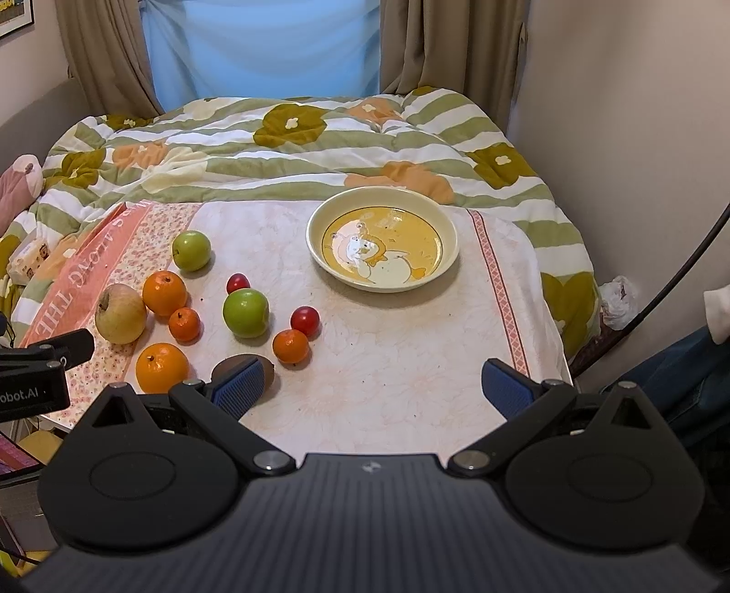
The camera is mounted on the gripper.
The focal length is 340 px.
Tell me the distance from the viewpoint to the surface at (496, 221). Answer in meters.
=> 0.502m
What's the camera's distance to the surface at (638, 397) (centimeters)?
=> 6.5cm
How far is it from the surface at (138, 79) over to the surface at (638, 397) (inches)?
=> 73.1in
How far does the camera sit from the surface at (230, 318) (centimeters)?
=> 33.8cm
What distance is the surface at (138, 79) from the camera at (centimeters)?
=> 112.2cm
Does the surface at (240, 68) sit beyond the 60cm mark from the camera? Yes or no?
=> yes
